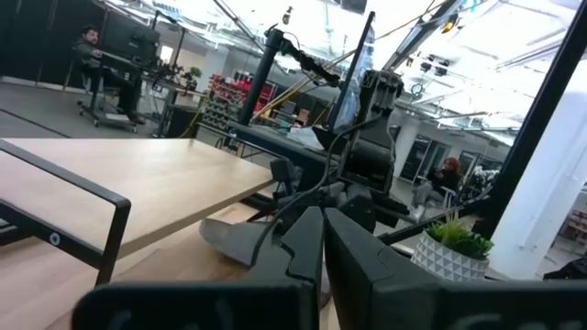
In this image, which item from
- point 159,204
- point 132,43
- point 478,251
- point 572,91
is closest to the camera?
point 159,204

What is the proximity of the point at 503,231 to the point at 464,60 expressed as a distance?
207.0 centimetres

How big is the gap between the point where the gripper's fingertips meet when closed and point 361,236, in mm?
32

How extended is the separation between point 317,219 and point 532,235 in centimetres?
386.8

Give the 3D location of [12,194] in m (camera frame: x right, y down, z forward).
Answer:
(-0.179, 0.017, 0.186)

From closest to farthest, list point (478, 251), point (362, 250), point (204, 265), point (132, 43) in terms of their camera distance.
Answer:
point (362, 250) → point (204, 265) → point (478, 251) → point (132, 43)

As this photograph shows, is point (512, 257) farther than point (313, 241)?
Yes

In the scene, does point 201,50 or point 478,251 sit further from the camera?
point 201,50

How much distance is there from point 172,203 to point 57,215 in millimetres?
89

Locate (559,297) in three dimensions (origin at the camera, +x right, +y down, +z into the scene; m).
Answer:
(0.031, 0.015, 0.035)

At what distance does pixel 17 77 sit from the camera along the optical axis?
3.27 m

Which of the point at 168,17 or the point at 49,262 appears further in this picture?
the point at 168,17

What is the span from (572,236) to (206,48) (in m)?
4.88

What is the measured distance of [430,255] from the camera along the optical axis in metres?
0.59

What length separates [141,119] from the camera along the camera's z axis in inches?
145.51

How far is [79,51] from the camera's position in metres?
3.41

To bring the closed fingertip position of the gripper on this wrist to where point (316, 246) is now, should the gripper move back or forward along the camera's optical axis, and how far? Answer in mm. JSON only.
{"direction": "back", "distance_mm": 37}

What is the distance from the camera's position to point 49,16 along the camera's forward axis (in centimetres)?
327.3

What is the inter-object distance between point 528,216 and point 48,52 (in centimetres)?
556.7

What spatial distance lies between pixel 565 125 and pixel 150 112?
4.61 meters

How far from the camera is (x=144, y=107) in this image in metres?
3.76

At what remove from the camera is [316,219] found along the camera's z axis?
0.09m

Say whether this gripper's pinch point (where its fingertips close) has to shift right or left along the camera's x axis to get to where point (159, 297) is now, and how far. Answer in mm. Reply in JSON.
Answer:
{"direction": "left", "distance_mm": 26}

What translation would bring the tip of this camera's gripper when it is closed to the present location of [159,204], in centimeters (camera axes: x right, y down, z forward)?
(-12.6, 1.2, 14.1)

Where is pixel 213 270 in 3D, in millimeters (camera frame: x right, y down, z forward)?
(-106, 132, 379)

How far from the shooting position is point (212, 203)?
0.29 m

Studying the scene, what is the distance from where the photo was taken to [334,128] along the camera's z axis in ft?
3.37
